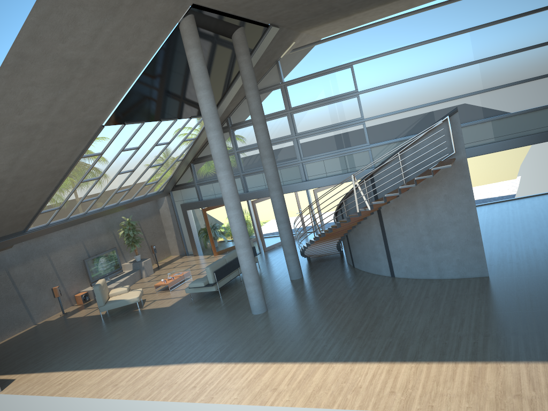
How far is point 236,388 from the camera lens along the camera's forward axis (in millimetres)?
7918

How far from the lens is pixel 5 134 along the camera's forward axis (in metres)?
9.62

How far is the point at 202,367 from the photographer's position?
9008 mm

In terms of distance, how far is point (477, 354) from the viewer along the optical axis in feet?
23.5

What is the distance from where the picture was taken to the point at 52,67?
888 cm

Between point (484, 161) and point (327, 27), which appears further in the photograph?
point (484, 161)

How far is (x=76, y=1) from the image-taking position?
26.0ft

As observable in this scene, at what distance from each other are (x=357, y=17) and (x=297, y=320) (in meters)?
10.3

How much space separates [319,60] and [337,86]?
3.48 ft

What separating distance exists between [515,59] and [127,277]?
14.6m

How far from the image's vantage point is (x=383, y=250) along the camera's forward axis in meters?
11.5

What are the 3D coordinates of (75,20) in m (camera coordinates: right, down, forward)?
(-3.45, -3.23, 8.26)

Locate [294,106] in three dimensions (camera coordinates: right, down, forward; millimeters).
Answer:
(694, -3433, 16411)

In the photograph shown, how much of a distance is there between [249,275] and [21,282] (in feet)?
27.6

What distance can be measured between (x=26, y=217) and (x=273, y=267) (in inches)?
290

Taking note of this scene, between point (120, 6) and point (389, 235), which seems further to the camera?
point (389, 235)

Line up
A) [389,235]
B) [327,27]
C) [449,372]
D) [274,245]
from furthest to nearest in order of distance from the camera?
[274,245]
[327,27]
[389,235]
[449,372]

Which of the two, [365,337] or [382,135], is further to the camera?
[382,135]

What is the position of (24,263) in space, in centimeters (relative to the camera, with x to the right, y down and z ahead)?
(-799, 184, 1518)

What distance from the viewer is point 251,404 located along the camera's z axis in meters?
7.28

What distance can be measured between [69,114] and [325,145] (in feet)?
27.9

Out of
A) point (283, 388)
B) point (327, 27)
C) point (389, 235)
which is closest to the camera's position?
point (283, 388)

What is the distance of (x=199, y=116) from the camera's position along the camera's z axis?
15.6 m
